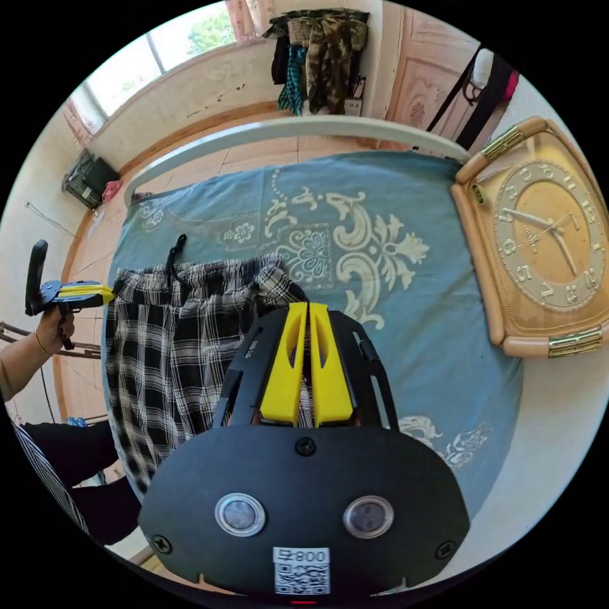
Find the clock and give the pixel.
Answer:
[545, 241]

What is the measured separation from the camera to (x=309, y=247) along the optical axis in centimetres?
24.9

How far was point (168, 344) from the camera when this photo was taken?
0.226 m

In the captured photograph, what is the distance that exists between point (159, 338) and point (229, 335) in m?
0.131

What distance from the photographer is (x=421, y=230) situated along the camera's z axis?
0.782ft

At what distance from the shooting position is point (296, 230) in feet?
0.836

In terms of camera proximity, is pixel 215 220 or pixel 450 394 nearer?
pixel 450 394

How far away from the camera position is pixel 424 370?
206 mm

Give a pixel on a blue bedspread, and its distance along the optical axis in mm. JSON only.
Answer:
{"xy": [393, 304], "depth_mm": 225}

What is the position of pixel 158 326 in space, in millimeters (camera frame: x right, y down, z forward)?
(-231, 24, 231)

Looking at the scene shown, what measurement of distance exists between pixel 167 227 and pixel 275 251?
0.817 ft

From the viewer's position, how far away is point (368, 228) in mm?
246

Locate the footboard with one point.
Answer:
(285, 130)

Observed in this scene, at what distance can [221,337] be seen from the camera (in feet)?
0.727

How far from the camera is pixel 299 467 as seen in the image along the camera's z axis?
0.130 feet

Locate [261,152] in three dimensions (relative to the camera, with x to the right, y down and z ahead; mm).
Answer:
(-314, -1200, 1017)

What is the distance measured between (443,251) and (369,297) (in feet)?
0.528

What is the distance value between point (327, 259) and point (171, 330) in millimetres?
255
